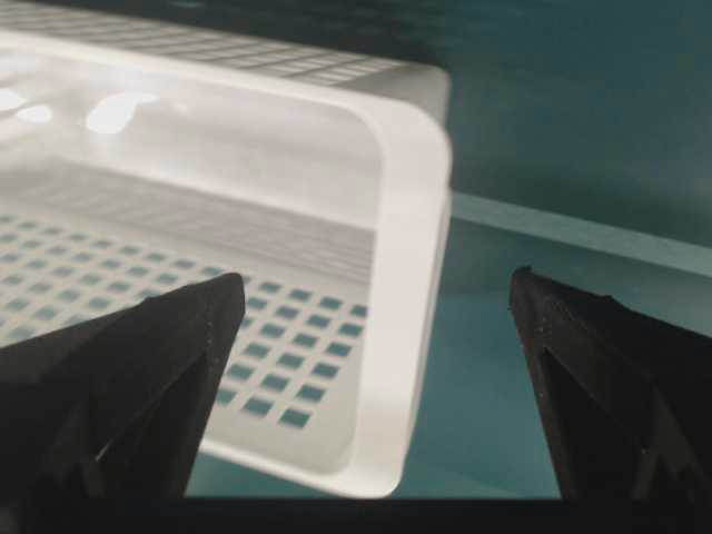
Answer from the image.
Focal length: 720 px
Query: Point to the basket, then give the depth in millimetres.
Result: (x=401, y=223), 187 mm
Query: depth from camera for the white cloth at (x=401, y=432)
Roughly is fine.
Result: Not visible.
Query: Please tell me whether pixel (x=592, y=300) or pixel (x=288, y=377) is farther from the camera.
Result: Pixel (x=288, y=377).
